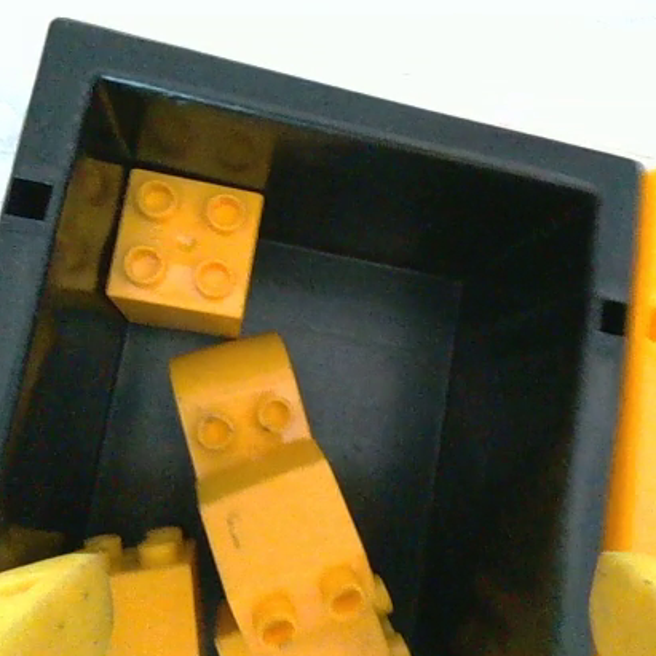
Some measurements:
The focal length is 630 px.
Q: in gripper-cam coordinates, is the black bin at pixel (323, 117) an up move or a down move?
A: up
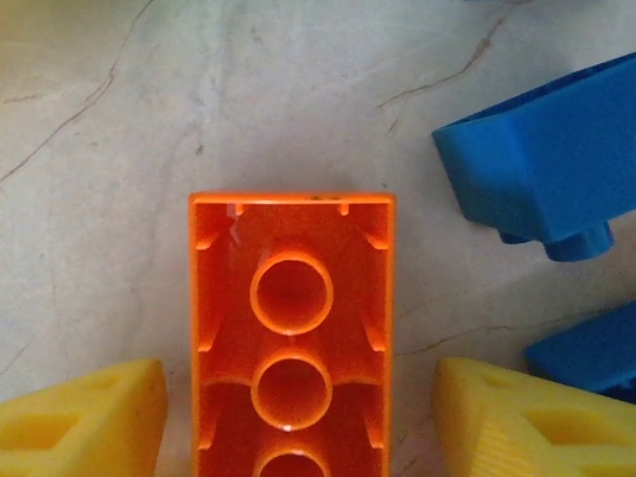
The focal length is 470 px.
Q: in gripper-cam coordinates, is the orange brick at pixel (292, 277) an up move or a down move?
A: up
